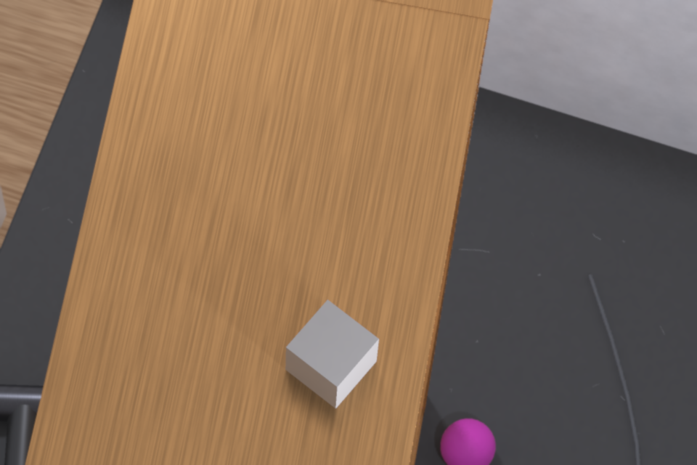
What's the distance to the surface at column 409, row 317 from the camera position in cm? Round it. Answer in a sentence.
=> The camera is 142 cm from the surface at column 409, row 317.
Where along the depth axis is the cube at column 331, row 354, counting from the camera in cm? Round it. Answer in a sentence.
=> I'd say 138 cm.
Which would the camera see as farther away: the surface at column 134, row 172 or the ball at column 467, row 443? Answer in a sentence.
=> I think the ball at column 467, row 443.
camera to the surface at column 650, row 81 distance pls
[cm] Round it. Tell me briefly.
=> Estimated at 209 cm.
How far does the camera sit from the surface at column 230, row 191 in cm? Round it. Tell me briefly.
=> 145 cm.
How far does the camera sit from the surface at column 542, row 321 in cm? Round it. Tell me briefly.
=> 211 cm or so.
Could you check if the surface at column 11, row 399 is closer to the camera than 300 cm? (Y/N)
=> Y
